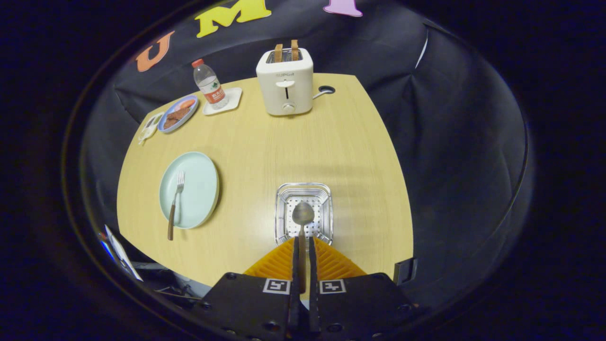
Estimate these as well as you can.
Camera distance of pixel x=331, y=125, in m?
Roughly 0.373 metres
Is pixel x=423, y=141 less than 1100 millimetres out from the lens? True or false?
True
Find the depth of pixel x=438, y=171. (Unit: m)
Roughly 0.508 metres
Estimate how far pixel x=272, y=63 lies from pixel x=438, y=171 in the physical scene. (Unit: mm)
Roughly 776 millimetres
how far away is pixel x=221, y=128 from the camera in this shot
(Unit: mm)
Roughly 373 millimetres
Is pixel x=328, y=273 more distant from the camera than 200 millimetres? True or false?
False
